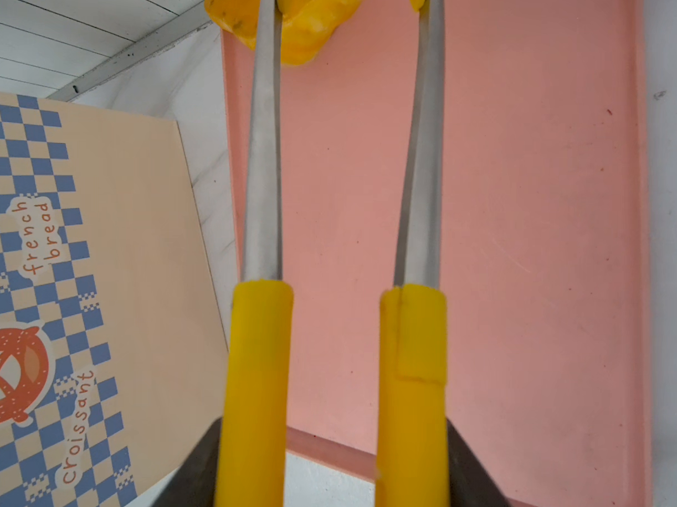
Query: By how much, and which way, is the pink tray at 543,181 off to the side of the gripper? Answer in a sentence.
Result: Taken left-right from the claw, the pink tray is located 11.3 centimeters to the right.
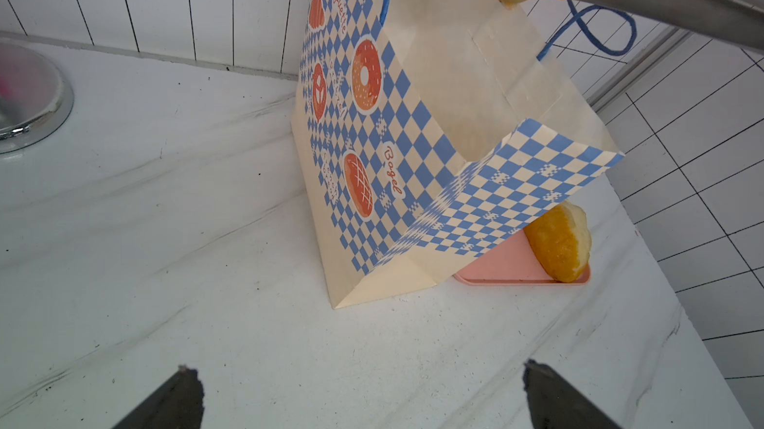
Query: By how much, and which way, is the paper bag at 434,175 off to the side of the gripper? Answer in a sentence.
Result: Taken left-right from the claw, the paper bag is located 4.8 centimeters to the right.
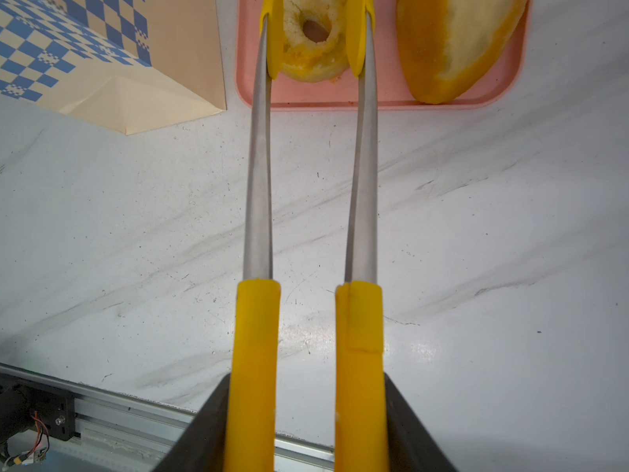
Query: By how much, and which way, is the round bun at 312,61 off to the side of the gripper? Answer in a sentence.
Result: Taken left-right from the claw, the round bun at 312,61 is located 0.4 centimeters to the right.
